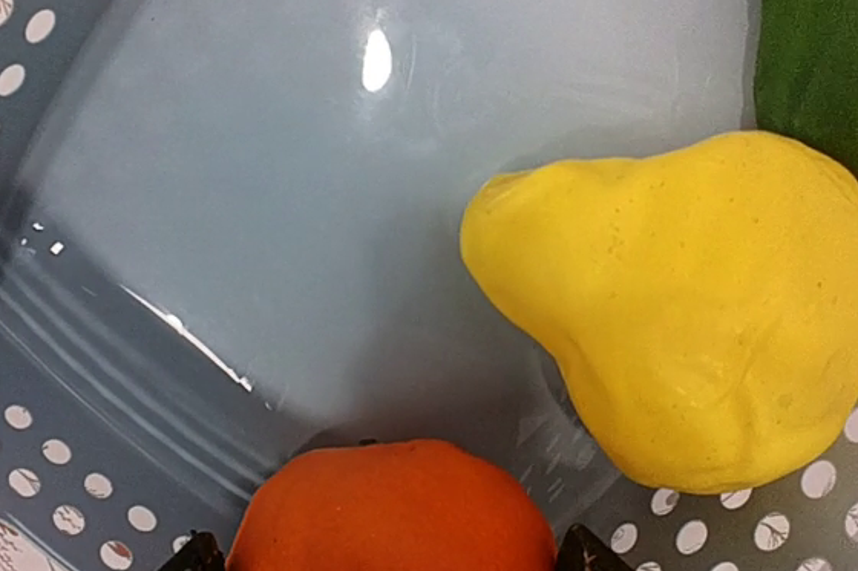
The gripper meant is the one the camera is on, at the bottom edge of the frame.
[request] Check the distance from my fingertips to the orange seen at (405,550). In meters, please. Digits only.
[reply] 0.014
